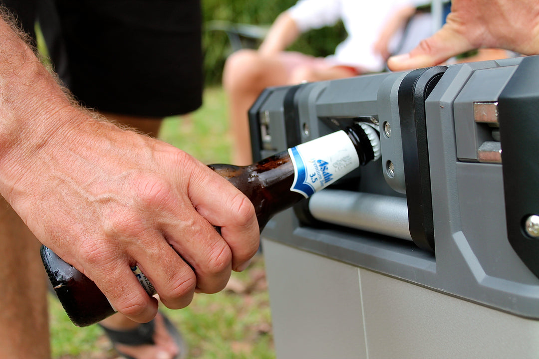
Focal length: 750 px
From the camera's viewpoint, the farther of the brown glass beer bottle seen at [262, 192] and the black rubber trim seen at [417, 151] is the brown glass beer bottle.
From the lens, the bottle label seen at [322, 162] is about 19.2 inches away.
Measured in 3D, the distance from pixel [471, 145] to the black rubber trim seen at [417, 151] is 1.4 inches.
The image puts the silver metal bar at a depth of 18.8 inches.
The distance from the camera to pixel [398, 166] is 17.4 inches.
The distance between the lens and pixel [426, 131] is 16.5 inches.
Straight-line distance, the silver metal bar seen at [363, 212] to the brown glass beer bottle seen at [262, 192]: 2.8 inches.
